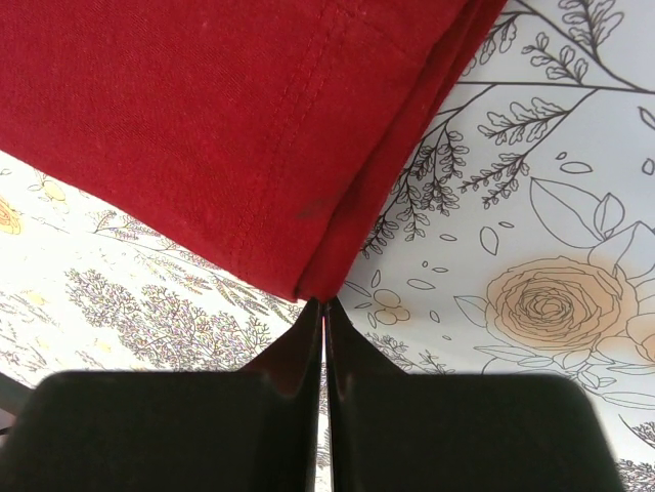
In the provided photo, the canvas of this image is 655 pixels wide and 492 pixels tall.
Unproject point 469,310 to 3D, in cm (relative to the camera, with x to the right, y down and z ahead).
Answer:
(4.7, 1.9, 13.2)

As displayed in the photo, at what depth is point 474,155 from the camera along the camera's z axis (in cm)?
10.0

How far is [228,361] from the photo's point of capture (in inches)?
8.11

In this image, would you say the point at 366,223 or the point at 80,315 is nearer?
the point at 366,223

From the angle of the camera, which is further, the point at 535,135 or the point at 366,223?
the point at 366,223

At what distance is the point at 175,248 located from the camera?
16.2 centimetres

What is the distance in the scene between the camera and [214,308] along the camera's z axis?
180mm

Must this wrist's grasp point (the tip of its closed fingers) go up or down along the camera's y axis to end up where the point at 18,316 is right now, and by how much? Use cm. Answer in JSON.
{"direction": "down", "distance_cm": 2.4}

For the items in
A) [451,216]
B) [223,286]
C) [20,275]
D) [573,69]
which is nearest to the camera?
[573,69]

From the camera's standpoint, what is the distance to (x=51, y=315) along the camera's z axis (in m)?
0.242

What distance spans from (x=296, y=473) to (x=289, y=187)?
0.247ft

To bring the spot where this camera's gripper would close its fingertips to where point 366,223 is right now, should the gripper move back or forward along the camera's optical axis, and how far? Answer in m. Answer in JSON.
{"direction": "back", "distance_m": 0.034}

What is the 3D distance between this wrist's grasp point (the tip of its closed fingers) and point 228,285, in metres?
0.043

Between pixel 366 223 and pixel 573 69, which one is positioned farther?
pixel 366 223

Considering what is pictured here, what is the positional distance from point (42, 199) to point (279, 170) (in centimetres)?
12.4

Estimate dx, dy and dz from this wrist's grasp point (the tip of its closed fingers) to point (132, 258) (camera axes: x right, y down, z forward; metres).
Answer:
(-0.085, -0.016, 0.027)

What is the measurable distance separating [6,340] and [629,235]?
379 millimetres

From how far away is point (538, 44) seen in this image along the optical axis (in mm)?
82

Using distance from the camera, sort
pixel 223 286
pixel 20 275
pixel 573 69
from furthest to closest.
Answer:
pixel 20 275, pixel 223 286, pixel 573 69

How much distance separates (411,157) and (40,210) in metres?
0.166

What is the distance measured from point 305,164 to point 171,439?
0.088 metres

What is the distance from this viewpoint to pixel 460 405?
1.26 inches

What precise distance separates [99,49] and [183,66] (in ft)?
0.089

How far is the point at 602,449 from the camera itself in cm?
3.0

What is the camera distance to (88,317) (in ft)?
0.748

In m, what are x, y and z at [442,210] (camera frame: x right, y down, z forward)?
(0.032, -0.011, 0.113)

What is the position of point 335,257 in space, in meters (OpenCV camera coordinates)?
(0.002, 0.002, 0.124)
